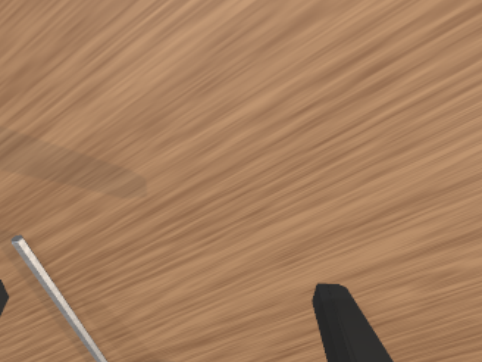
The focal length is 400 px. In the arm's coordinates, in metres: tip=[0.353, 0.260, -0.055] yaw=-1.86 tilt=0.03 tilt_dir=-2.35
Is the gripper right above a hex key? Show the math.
Hex key: at (74, 320)
Where the gripper would land: (162, 234)
Gap right in the picture ≈ -0.031 m
Gap up in the picture ≈ -0.034 m
Picture right, in the arm's axes = (cos(yaw), sin(yaw)) = (cos(-1.86), sin(-1.86)) = (-0.285, -0.958)
Picture up, in the arm's axes = (-sin(yaw), cos(yaw)) = (0.958, -0.285)
Move = gap right × picture right + gap up × picture up = -0.031 × (-0.285, -0.958) + (-0.034) × (0.958, -0.285) = (-0.024, 0.039) m
Target = tip + move = (0.353, 0.260) + (-0.024, 0.039) = (0.329, 0.299) m
Distance to move = √((-0.024)² + 0.039²) = 0.046 m
Lined up (within 0.02 m)? 0.046 ≥ 0.02, so no
